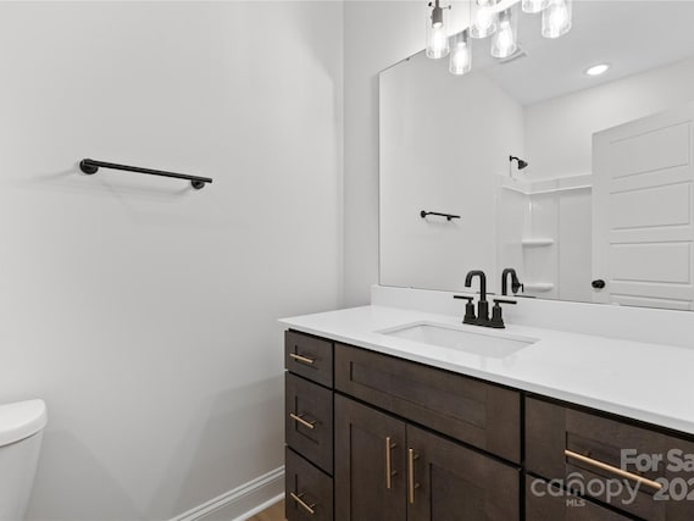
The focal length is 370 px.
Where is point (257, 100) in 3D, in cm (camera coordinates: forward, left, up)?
(165, 39, 71)

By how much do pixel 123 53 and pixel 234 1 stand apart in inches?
21.4

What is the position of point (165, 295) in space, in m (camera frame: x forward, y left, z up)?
(1.40, 0.67, -0.13)

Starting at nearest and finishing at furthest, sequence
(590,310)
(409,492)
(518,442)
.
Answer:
(518,442)
(409,492)
(590,310)

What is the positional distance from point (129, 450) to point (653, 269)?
1.79 meters

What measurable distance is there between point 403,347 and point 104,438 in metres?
1.07

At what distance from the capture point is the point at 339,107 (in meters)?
1.99

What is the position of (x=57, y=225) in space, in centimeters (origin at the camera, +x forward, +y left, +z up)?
(118, 90, 11)

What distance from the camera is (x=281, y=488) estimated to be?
1.74m

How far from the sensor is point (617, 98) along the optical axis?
1.11 m

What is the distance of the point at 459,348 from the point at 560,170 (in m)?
0.70

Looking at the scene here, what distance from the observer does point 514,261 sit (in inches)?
53.0

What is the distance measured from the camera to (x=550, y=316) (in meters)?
1.24

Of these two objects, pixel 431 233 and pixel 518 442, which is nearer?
pixel 518 442

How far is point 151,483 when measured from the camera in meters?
1.38

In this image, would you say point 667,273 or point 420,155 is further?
point 420,155

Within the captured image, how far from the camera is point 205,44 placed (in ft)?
4.88

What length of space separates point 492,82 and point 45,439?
196 centimetres

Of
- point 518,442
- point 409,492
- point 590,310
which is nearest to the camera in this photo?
point 518,442

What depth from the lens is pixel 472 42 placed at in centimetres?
147

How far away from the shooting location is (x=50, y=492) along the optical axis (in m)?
1.17

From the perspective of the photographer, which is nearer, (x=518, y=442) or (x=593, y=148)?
(x=518, y=442)

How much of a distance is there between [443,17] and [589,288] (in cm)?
121
